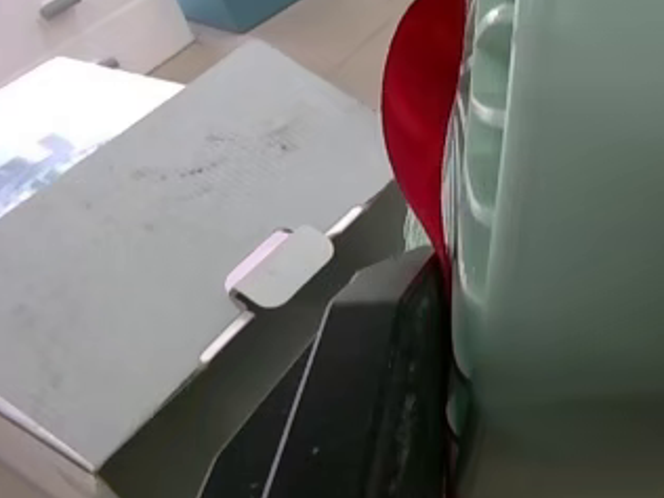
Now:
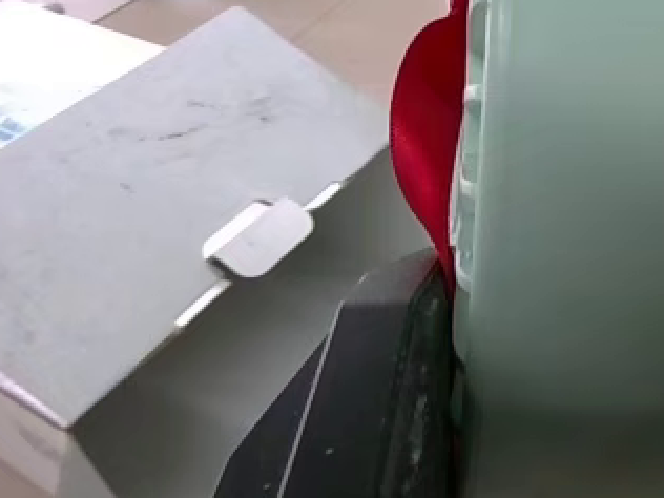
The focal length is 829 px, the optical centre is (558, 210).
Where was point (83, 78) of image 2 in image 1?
[120, 125]
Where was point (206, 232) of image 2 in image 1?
[229, 265]
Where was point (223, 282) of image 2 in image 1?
[246, 314]
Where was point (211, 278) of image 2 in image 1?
[234, 311]
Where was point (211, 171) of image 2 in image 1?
[232, 204]
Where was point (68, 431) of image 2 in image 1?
[97, 475]
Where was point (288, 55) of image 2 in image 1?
[307, 82]
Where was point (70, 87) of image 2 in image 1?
[108, 134]
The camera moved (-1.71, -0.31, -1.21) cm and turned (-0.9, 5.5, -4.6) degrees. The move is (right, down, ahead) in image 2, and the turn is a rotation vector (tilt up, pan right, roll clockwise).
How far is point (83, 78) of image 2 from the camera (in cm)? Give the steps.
Match in image 1: (120, 125)
Lens distortion: small
Without the rotation = (120, 125) rotated by (0.9, -5.5, 4.6) degrees = (21, 66)
Disparity in x = 21 - 83 = -62 px
Pixels from centre = 21 - 558 = -537 px
Depth = (focal length * move right - pixels from centre * move ahead) / disparity = (829 * (-1.71) - (-537) * (-1.21)) / (-62) = (-1417.59 - 649.77) / (-62) = -2067.36 / (-62) = 33.3 cm
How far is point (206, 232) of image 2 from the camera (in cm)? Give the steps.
Match in image 1: (229, 265)
Lens distortion: small
Without the rotation = (229, 265) rotated by (0.9, -5.5, 4.6) degrees = (130, 223)
Disparity in x = 130 - 206 = -76 px
Pixels from centre = 130 - 558 = -428 px
Depth = (focal length * move right - pixels from centre * move ahead) / disparity = (829 * (-1.71) - (-428) * (-1.21)) / (-76) = (-1417.59 - 517.88) / (-76) = -1935.47 / (-76) = 25.5 cm
